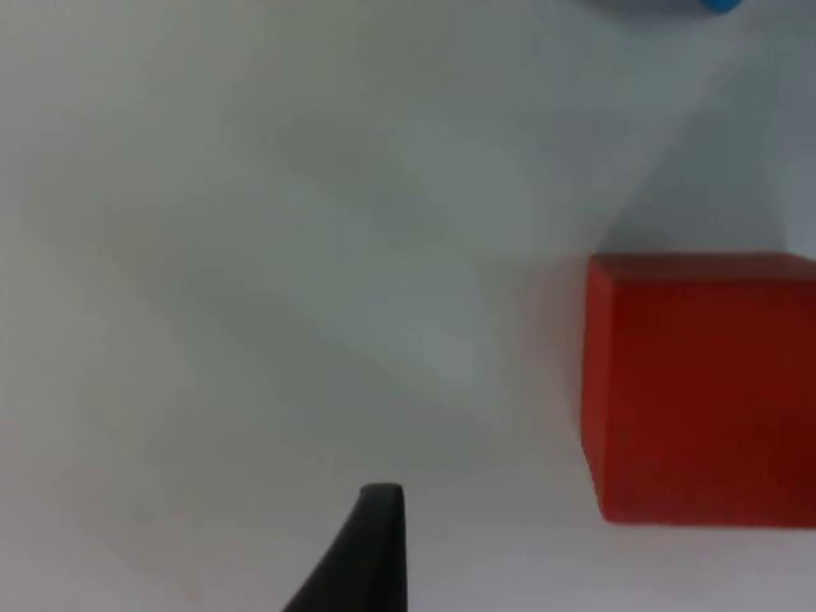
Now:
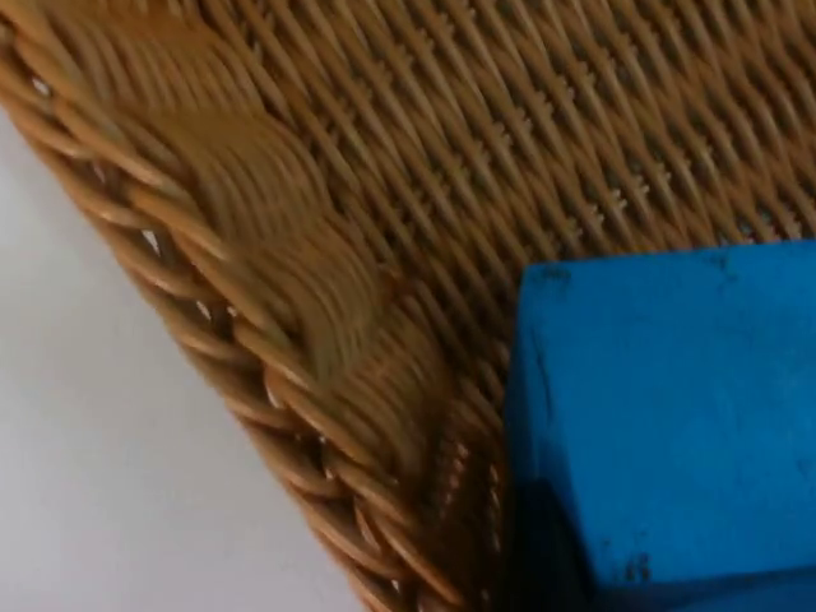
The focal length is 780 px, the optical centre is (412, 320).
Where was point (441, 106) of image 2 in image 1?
out of view
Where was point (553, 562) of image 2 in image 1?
on the gripper
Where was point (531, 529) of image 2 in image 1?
on the gripper
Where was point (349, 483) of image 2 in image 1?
out of view
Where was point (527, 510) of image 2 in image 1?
on the gripper
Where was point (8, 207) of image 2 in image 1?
out of view
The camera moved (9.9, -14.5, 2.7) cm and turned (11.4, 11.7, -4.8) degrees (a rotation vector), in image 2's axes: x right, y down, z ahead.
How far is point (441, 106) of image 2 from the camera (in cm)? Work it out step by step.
Same point in image 1: out of view, so can't triangulate
Estimated depth ≈ 17.6 cm
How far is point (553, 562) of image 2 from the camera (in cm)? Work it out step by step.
Same point in image 1: it moves with the camera, so can't triangulate
Estimated depth ≈ 8.8 cm
